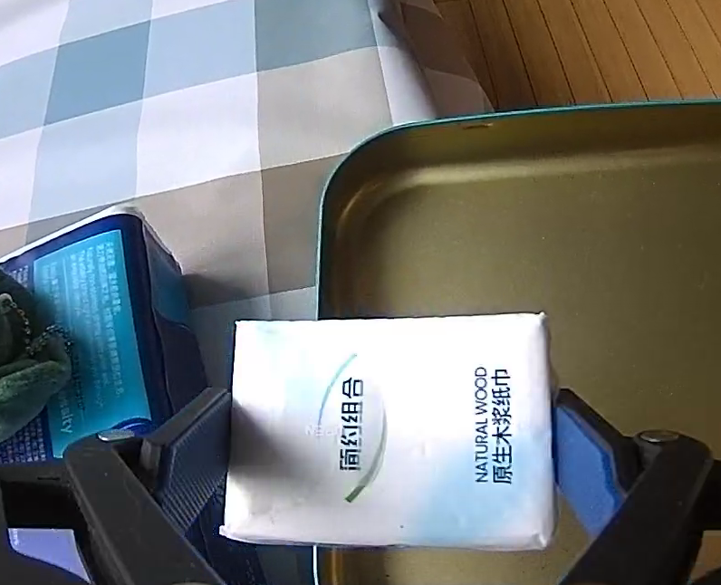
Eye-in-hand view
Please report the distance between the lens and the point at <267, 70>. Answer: about 12.4 inches
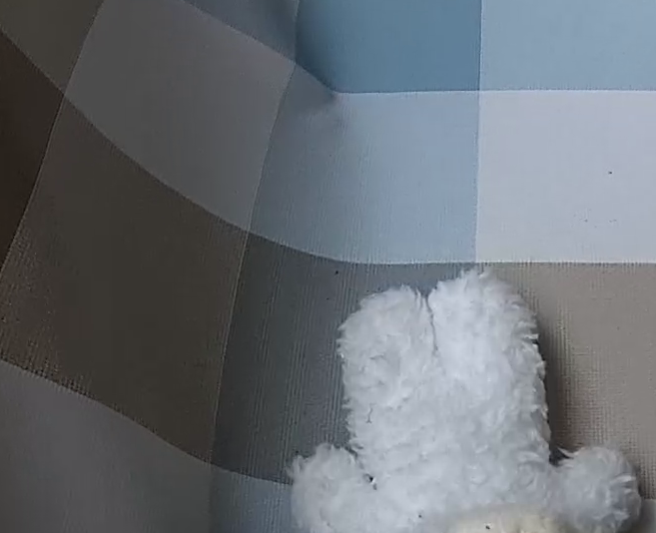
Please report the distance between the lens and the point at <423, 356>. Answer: about 5.6 inches
